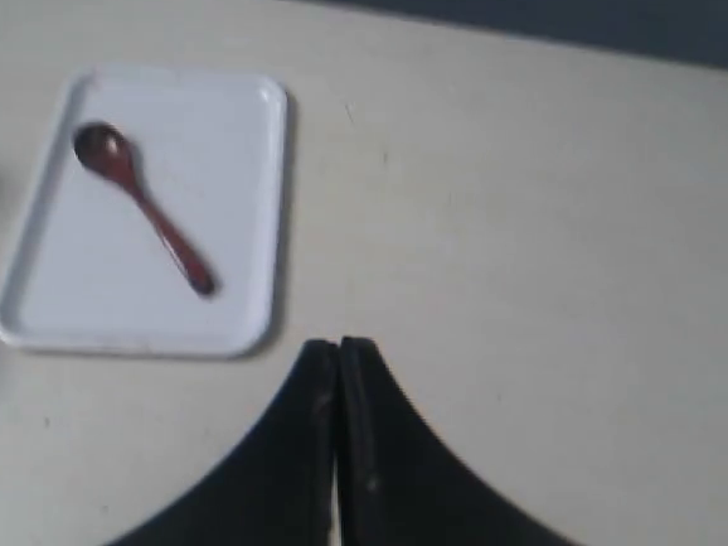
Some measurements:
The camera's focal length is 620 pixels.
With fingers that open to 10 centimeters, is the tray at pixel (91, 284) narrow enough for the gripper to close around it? no
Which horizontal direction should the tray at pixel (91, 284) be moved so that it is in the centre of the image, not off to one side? right
